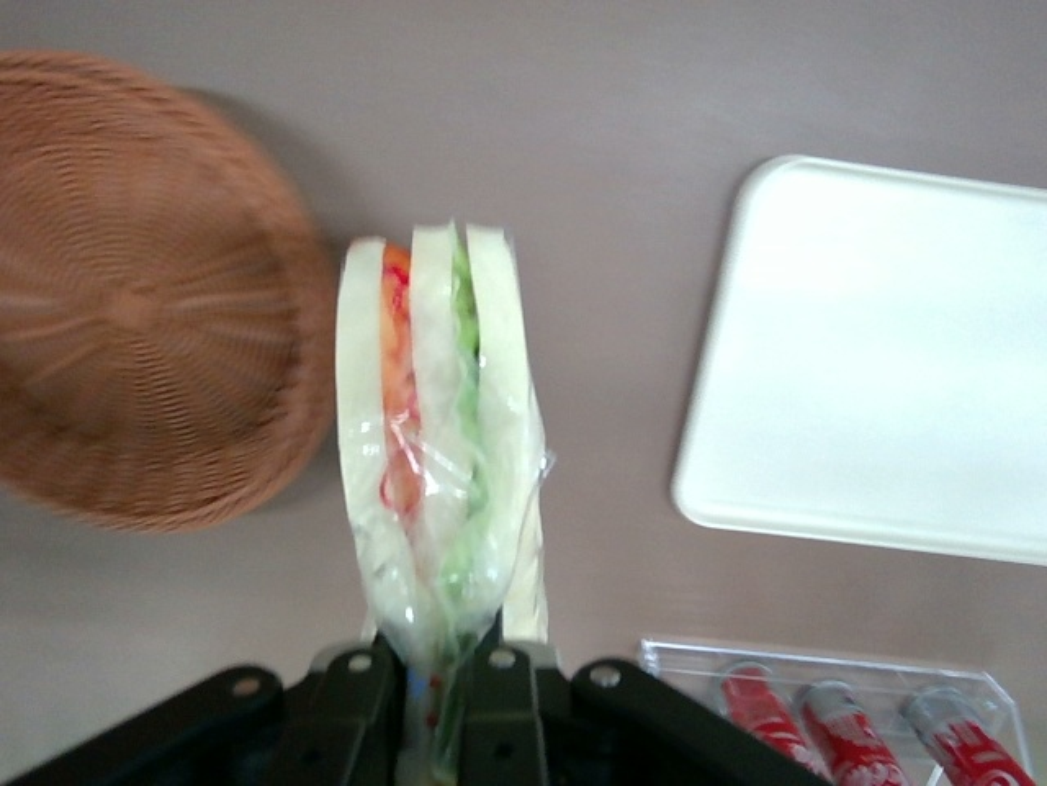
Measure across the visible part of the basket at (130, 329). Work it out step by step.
True size ≈ 27.8 cm
Edge pixels: (167, 85), (167, 529)
Apparent size = 529 - 85 = 444 px
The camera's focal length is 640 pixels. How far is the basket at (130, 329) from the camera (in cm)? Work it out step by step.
Depth = focal length * true size / apparent size = 640 * 27.8 / 444 = 40.1 cm
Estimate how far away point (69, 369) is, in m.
0.43
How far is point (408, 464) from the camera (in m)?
0.12
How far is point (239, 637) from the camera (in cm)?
53.4
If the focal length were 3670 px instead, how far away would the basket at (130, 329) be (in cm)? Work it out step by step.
Depth = focal length * true size / apparent size = 3670 * 27.8 / 444 = 229.8 cm
